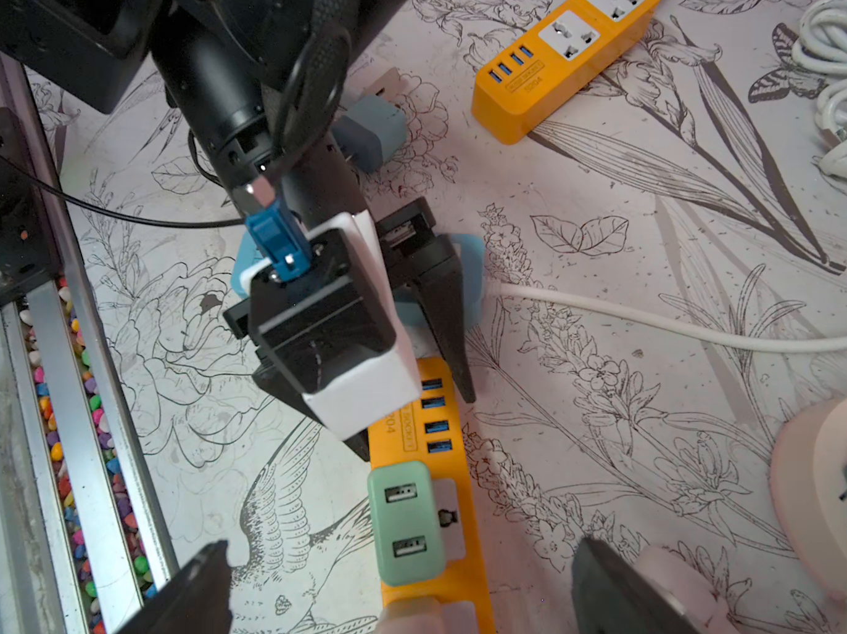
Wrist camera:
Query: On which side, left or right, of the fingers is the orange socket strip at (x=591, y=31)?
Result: Right, judging by the image.
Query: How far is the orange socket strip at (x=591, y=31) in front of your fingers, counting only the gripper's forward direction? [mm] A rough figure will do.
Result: 313 mm forward.
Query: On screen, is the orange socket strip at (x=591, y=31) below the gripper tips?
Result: No.
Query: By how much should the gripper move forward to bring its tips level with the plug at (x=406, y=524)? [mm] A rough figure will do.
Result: About 55 mm, forward only.
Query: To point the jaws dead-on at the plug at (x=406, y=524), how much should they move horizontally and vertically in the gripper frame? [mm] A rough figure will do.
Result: Shift 1 mm right and 51 mm down.
